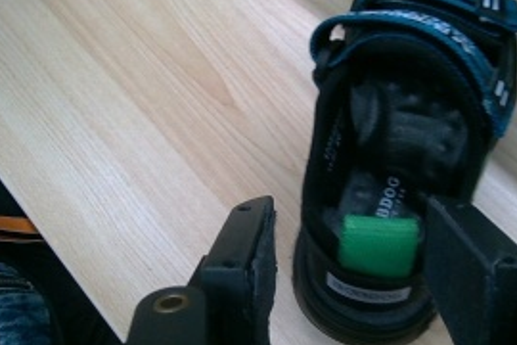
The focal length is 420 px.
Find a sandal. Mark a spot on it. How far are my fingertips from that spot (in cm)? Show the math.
Where the fingertips would meet: pixel (350, 223), depth ≈ 11.2 cm
Sandal: pixel (414, 77), depth ≈ 14.1 cm
Forward = object depth − fingertip depth = 14.1 − 11.2 = 2.9 cm
Right of the fingertips ≈ 2.4 cm
Down from the fingertips ≈ -4.8 cm
Straight-line distance = √(forward² + right² + down²) = √(2.9² + 2.4² + (-4.8)²) = 6.1 cm
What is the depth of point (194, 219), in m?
0.214
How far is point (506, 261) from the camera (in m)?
0.071
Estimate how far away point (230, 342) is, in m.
0.074
